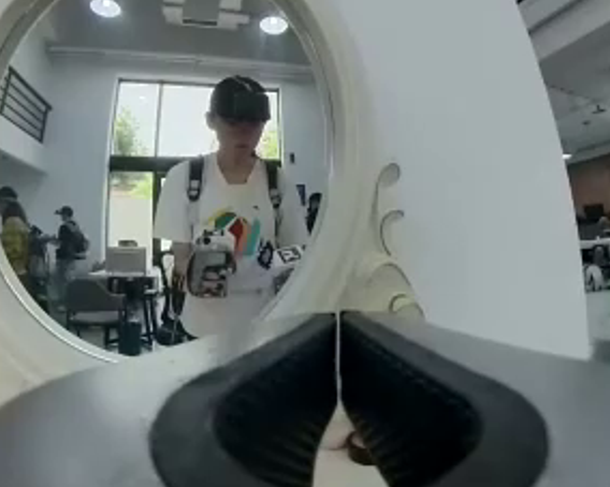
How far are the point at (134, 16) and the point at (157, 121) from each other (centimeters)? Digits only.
16.9
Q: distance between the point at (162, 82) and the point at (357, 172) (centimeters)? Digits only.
28.5
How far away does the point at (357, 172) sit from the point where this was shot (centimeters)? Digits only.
39.5
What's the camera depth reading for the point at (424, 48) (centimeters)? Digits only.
46.6
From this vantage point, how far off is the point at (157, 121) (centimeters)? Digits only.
37.4
